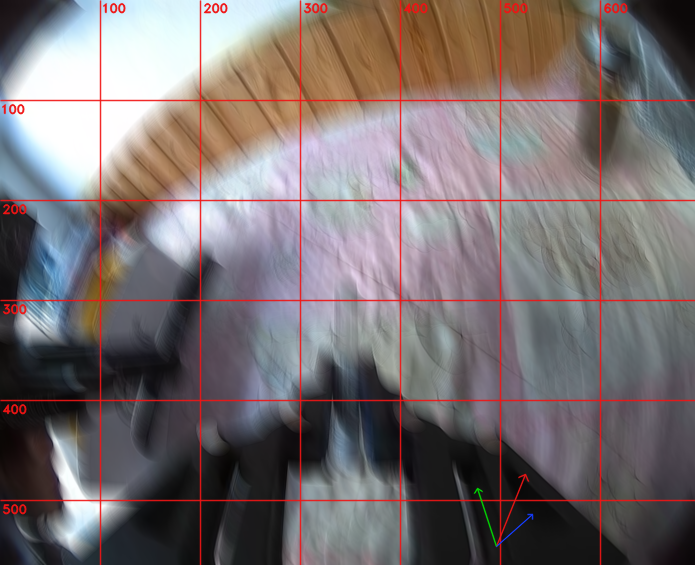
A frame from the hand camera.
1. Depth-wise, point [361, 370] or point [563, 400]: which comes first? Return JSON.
{"result": "point [361, 370]"}
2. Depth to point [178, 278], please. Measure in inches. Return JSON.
{"result_in": 11}
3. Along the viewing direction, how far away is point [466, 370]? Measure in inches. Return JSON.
{"result_in": 7}
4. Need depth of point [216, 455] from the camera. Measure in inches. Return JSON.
{"result_in": 2}
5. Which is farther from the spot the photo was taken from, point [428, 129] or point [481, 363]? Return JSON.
{"result": "point [428, 129]"}
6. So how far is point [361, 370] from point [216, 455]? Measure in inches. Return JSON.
{"result_in": 3}
